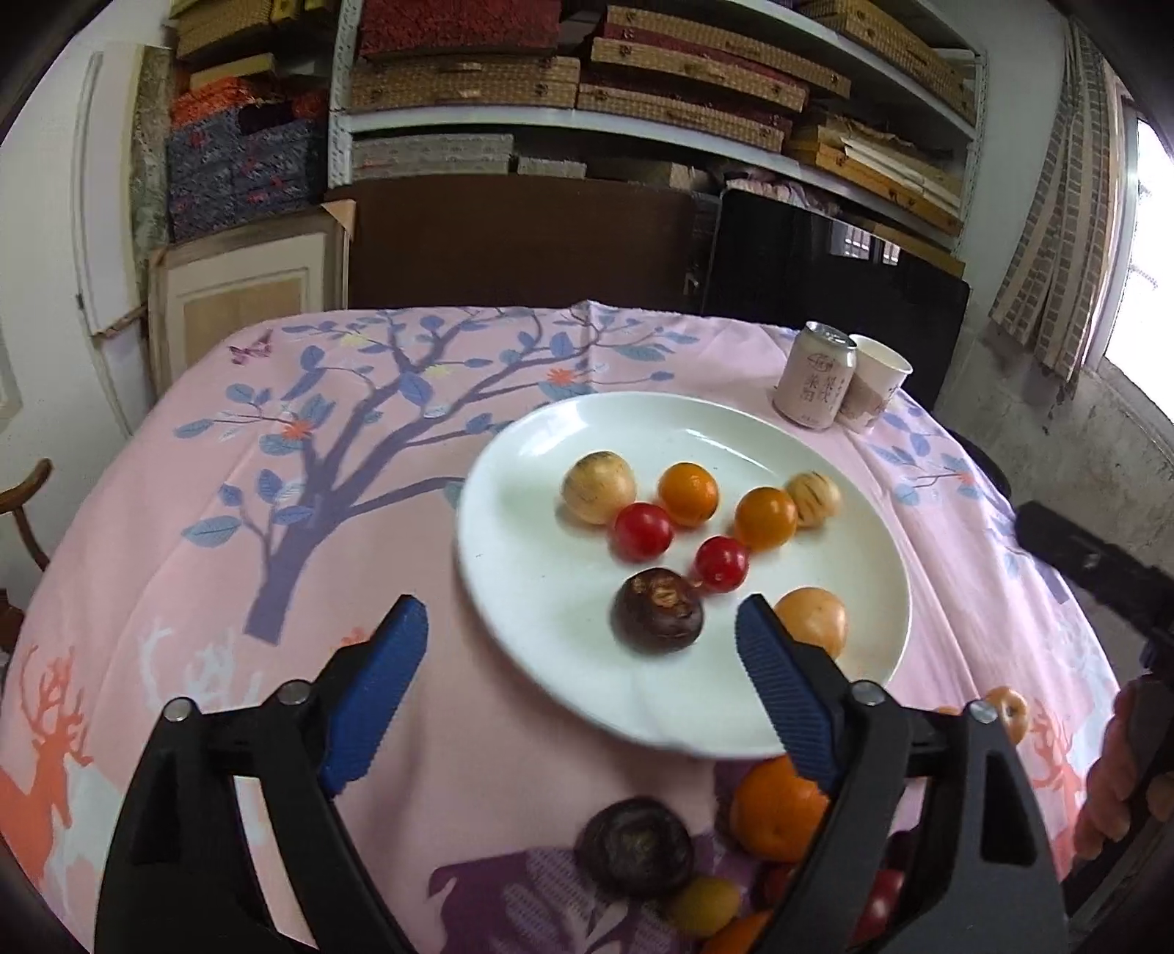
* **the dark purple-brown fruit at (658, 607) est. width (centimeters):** 4
